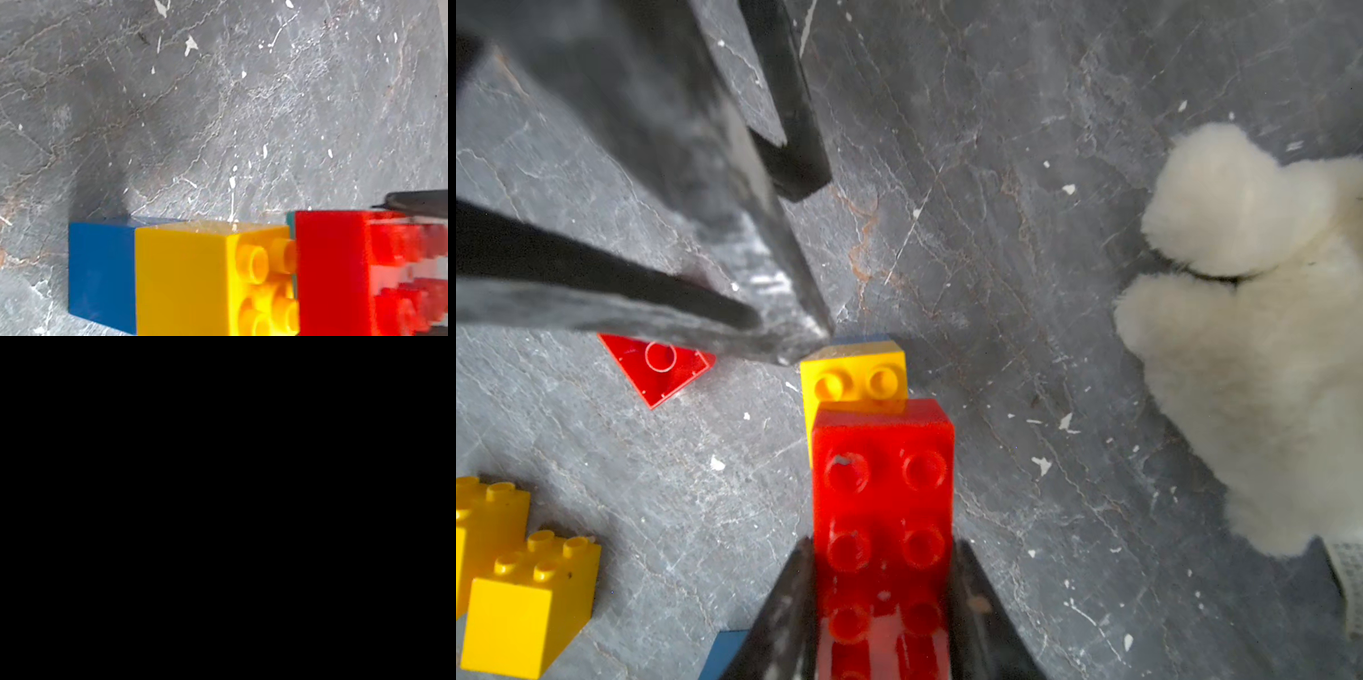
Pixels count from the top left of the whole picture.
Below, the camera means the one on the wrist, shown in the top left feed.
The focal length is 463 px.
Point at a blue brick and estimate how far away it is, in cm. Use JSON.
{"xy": [101, 275], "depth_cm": 16.1}
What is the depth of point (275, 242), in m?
0.132
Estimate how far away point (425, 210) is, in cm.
12.6
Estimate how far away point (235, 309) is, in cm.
12.3
